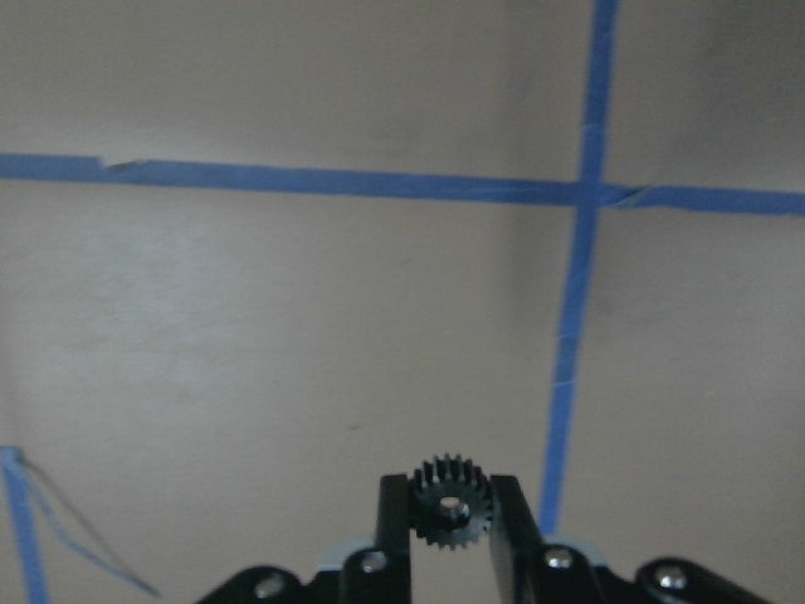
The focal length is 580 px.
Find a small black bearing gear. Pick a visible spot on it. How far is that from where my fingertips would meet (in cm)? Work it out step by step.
Where the fingertips would meet: at (448, 512), depth ≈ 16.0 cm
Small black bearing gear: at (450, 491), depth ≈ 14.2 cm
Forward = object depth - fingertip depth = 14.2 - 16.0 = -1.8 cm
Right of the fingertips ≈ -0.1 cm
Down from the fingertips ≈ -1.2 cm
Total distance = √(forward² + right² + down²) = √((-1.8)² + (-0.1)² + (-1.2)²) = 2.2 cm
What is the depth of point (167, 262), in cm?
23.8
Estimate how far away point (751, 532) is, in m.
0.291
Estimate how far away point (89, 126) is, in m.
0.221
